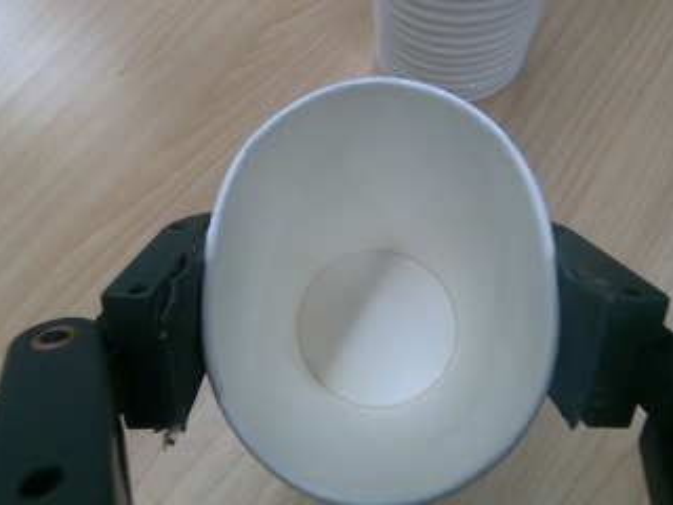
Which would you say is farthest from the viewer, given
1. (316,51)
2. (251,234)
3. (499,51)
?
(316,51)

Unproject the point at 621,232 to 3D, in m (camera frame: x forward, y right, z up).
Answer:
(0.185, 0.116, 0.008)

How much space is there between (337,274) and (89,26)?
0.24m

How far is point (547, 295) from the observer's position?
81 millimetres

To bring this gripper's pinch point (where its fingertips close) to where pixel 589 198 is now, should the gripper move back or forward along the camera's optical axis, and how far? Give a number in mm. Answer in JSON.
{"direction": "forward", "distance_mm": 80}

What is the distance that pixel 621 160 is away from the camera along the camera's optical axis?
0.20 m

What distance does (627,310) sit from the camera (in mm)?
66

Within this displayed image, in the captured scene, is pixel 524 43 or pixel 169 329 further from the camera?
pixel 524 43

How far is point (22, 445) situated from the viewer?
4.9 centimetres

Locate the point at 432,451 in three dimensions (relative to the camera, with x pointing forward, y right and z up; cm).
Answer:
(8.5, 1.8, -3.7)

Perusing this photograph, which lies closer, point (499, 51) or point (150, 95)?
point (499, 51)

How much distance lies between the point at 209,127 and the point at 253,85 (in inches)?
1.25

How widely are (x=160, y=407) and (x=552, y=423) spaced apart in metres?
0.14

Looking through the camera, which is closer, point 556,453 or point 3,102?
point 556,453

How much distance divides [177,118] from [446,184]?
175mm

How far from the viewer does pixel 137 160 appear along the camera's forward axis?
0.23 metres

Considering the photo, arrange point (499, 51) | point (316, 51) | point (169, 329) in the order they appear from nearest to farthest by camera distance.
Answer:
point (169, 329)
point (499, 51)
point (316, 51)

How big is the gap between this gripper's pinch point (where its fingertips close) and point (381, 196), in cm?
1.6

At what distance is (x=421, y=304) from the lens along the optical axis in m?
0.12

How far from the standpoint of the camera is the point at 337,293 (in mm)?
120

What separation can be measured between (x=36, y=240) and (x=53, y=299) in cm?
3.3

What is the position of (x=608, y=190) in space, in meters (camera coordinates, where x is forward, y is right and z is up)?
(0.192, 0.115, 0.026)

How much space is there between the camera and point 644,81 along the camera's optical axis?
0.21m

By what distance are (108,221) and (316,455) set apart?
175 mm

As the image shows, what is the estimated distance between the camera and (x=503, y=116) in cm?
21.0

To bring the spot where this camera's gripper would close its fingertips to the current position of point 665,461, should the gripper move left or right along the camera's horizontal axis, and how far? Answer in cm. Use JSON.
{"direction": "right", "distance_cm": 3.7}

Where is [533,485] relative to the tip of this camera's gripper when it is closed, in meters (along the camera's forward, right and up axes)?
(0.046, 0.059, -0.079)
